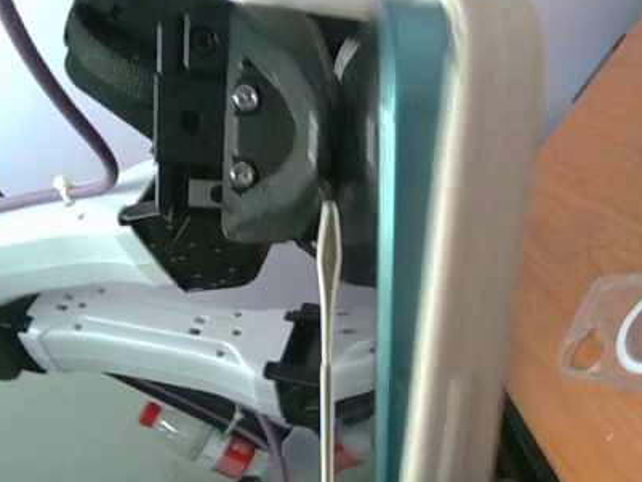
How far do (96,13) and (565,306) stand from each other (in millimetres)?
354

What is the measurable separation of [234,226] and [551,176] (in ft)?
1.541

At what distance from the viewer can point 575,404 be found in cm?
37.9

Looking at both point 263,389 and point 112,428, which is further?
point 112,428

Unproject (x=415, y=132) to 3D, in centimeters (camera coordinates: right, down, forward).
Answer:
(1.0, -1.2, 6.9)

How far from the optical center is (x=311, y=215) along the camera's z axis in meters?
0.147

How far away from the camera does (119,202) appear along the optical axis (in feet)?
1.148

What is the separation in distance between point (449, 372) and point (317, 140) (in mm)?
65

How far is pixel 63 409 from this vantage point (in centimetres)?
84.7

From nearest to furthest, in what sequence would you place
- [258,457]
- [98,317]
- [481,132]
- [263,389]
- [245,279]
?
1. [481,132]
2. [245,279]
3. [263,389]
4. [98,317]
5. [258,457]

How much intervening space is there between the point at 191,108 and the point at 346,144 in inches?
3.64

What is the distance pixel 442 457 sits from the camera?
0.241 ft

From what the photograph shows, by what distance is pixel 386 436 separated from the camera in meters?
0.077

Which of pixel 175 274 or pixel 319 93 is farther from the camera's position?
pixel 175 274

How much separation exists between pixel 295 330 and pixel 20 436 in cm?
61.6

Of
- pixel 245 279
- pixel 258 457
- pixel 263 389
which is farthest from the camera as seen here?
pixel 258 457

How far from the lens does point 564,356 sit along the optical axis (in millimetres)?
414

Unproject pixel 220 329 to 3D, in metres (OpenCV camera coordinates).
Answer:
(-0.069, 0.061, 0.437)

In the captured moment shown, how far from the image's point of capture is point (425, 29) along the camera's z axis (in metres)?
0.069

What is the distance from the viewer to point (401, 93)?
69 mm

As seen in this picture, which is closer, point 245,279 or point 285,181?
point 285,181

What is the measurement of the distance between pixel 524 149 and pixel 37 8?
0.690 meters

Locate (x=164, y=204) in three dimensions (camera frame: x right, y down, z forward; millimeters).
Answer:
(-50, -12, 208)
